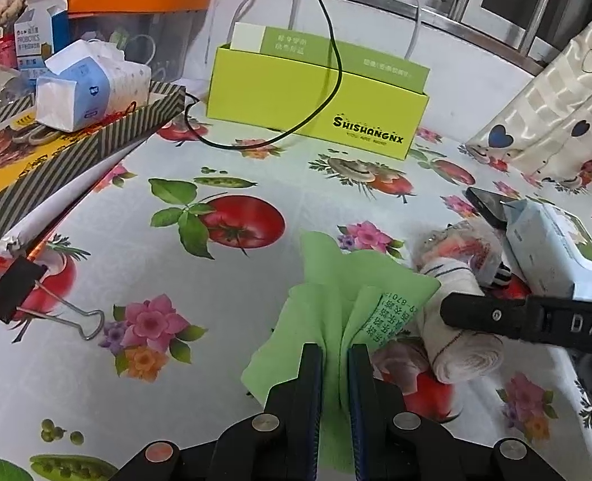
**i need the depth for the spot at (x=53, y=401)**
About 12.8 cm from the camera.

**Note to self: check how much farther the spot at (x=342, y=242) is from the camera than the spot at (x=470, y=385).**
That's about 8.7 cm.

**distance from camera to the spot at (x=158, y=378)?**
About 15.5 cm from the camera.

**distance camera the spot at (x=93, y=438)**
12.1 cm, roughly.

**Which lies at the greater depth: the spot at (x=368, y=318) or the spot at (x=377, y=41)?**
The spot at (x=377, y=41) is deeper.

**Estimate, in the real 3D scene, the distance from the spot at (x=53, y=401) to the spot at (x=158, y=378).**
Best guess: 6.1 cm.

